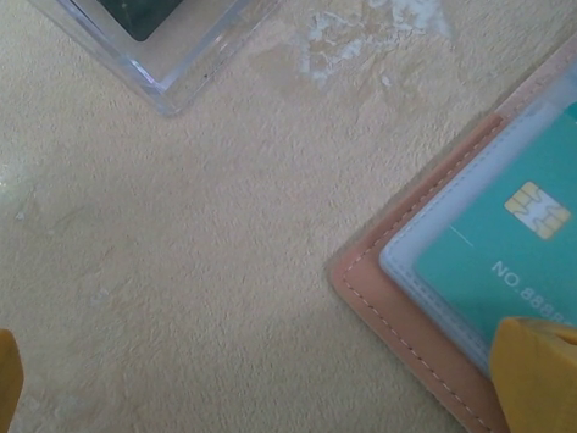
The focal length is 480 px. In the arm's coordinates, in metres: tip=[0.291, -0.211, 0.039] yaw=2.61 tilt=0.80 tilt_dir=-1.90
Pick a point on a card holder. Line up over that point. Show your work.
Card holder: at (459, 383)
Going straight down, the gripper lands at: (269, 341)
Offset right in the image ≈ 0.042 m
Offset up in the image ≈ -0.009 m
Image right, in the arm's axes = (cos(yaw), sin(yaw)) = (cos(2.61), sin(2.61)) = (-0.862, 0.507)
Image up, in the arm's axes = (-sin(yaw), cos(yaw)) = (-0.507, -0.862)
Move = offset right · image right + offset up · image up = 0.042 · (-0.862, 0.507) + (-0.009) · (-0.507, -0.862) = (-0.032, 0.029) m
Target = tip + move = (0.291, -0.211) + (-0.032, 0.029) = (0.259, -0.182) m
Distance to move = √((-0.032)² + 0.029²) = 0.043 m
Lined up already (within 0.02 m)? 0.043 ≥ 0.02, so no
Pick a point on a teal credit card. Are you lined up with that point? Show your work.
Teal credit card: at (545, 245)
Going straight down, the gripper lands at: (269, 341)
Offset right in the image ≈ 0.061 m
Offset up in the image ≈ 0.019 m
Image right, in the arm's axes = (cos(yaw), sin(yaw)) = (cos(2.61), sin(2.61)) = (-0.862, 0.507)
Image up, in the arm's axes = (-sin(yaw), cos(yaw)) = (-0.507, -0.862)
Move = offset right · image right + offset up · image up = 0.061 · (-0.862, 0.507) + 0.019 · (-0.507, -0.862) = (-0.062, 0.015) m
Target = tip + move = (0.291, -0.211) + (-0.062, 0.015) = (0.229, -0.196) m
Distance to move = √((-0.062)² + 0.015²) = 0.064 m
Lined up (within 0.02 m)? 0.064 ≥ 0.02, so no
